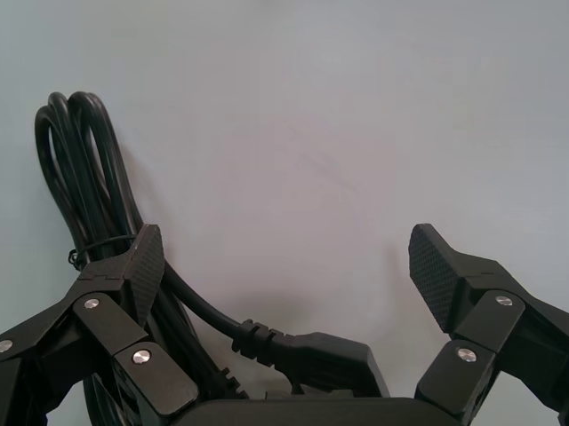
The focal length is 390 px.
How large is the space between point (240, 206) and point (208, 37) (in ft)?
0.368

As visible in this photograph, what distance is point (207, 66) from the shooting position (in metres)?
0.217

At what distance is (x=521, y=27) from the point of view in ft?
0.744

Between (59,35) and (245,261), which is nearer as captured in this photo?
(245,261)

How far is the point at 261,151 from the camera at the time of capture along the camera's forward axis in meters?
0.193

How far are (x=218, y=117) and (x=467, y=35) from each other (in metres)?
0.148

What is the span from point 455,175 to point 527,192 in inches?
1.29

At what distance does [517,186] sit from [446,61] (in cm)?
8.0

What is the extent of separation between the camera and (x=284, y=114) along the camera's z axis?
20.2cm

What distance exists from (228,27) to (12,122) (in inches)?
5.26

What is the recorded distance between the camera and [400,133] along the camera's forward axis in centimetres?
19.6

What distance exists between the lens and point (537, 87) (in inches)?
8.21

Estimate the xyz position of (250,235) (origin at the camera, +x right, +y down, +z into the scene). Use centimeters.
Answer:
(-1.6, 1.0, 17.8)

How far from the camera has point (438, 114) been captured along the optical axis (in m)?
0.201

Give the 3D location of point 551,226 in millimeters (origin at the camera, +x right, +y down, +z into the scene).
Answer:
(119, 6, 178)

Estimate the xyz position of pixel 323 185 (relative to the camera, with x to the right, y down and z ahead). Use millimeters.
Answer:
(18, -13, 185)

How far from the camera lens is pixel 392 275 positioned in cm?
17.1

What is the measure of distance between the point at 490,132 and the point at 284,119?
0.335 feet

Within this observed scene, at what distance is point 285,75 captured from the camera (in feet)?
0.698
